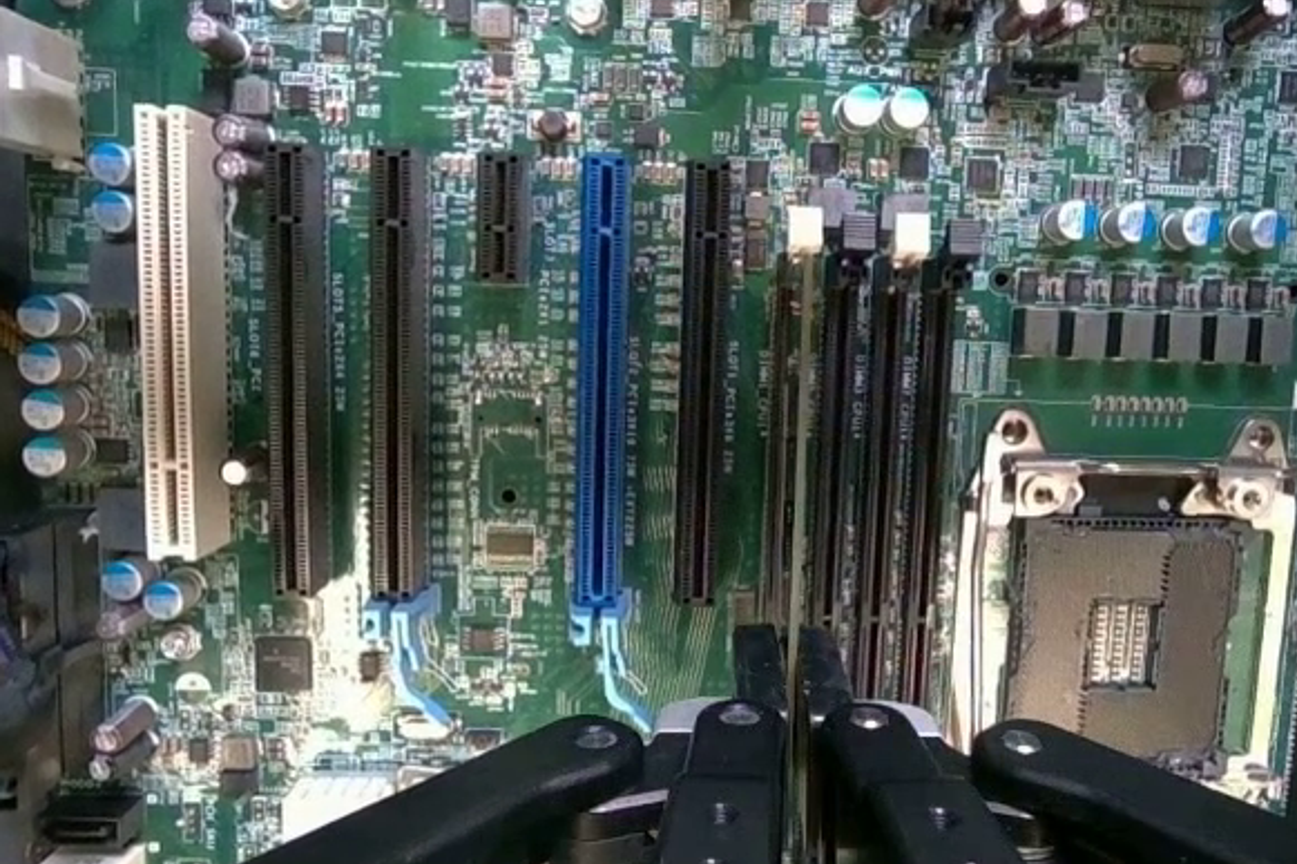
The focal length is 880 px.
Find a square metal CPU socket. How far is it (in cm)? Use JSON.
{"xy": [1128, 617], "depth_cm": 19.3}
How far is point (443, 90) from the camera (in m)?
0.17
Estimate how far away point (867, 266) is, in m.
0.17
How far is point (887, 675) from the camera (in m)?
0.19
